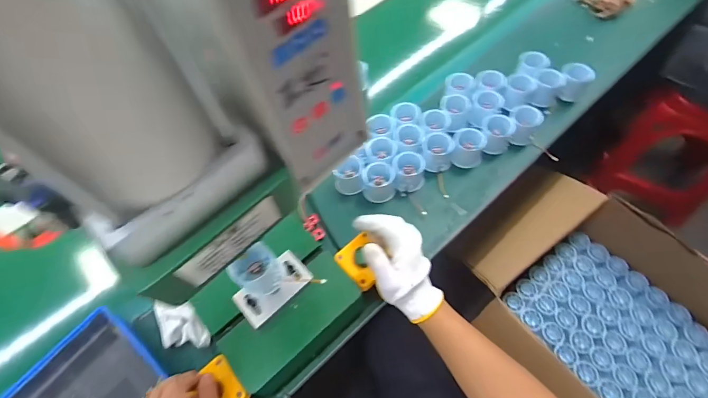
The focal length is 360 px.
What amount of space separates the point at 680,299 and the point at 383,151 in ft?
3.09

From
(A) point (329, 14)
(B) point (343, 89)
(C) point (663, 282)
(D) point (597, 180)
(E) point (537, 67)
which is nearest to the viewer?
(A) point (329, 14)

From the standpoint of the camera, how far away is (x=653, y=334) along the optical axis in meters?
0.95

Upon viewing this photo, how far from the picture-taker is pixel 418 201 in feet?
2.08

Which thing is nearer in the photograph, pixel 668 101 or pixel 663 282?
pixel 663 282

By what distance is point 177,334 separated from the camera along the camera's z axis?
544mm

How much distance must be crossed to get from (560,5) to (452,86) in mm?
447

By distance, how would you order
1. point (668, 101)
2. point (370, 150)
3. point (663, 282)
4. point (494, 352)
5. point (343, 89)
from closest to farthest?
point (343, 89) < point (494, 352) < point (370, 150) < point (663, 282) < point (668, 101)

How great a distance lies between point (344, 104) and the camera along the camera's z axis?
0.911 feet

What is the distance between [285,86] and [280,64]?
0.053ft

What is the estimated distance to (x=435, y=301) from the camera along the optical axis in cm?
51.6

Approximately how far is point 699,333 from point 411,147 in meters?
0.95

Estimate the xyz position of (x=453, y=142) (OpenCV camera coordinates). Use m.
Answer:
(0.179, -0.101, 0.650)

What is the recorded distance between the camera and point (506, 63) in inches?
38.39

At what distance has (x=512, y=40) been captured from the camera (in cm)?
95.7

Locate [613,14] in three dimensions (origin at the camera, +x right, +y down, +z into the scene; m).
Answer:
(0.618, -0.440, 0.862)

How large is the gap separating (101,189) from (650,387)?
1190 millimetres

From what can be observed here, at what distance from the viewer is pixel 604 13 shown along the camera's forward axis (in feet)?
2.87

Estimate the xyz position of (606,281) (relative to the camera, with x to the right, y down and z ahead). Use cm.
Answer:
(71.2, 23.3, 102.0)

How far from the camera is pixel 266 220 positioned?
0.28m

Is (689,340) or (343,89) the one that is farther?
(689,340)

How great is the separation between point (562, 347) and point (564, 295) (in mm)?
142

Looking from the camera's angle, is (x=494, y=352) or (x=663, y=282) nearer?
(x=494, y=352)
